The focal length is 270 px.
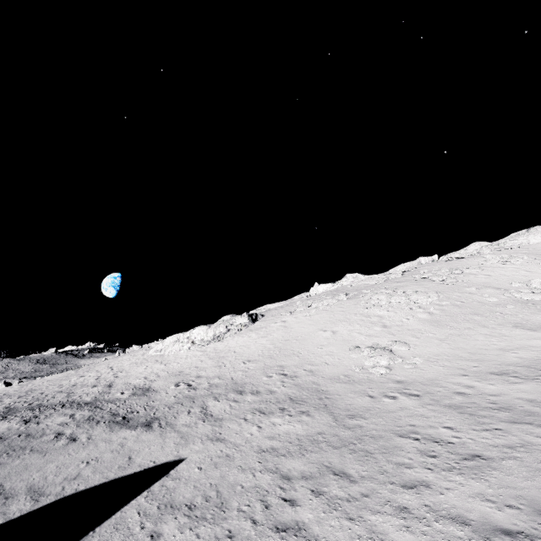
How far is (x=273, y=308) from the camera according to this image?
151ft

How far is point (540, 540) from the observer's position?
606cm

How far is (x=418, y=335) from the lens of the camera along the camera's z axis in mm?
22109

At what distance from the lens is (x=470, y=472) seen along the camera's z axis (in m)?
8.45

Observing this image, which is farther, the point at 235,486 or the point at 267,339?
the point at 267,339

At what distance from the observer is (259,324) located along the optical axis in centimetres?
3662

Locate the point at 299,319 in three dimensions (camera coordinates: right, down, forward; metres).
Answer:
(3.61, 6.02, 33.50)

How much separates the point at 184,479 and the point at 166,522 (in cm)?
206

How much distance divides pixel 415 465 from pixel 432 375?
8295 mm

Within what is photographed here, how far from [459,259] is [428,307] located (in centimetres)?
2454

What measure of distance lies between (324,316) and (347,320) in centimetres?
374

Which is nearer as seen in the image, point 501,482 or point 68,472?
point 501,482

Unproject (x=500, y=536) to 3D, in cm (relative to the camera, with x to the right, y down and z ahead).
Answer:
(538, 623, 634)

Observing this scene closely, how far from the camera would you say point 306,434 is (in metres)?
12.4

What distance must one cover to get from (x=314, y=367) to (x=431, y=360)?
26.1 ft

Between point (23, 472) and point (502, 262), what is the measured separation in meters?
52.0

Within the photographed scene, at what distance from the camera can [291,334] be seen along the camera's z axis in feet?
95.9

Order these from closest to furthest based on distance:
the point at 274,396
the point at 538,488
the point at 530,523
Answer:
the point at 530,523
the point at 538,488
the point at 274,396

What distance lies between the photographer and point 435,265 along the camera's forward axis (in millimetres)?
43875

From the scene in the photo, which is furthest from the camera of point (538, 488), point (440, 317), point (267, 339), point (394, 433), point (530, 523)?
point (267, 339)

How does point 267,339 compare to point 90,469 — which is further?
point 267,339

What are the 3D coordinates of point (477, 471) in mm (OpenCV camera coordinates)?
(6435, 6251, 8422)

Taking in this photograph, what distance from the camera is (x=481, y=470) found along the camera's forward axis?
8.43m
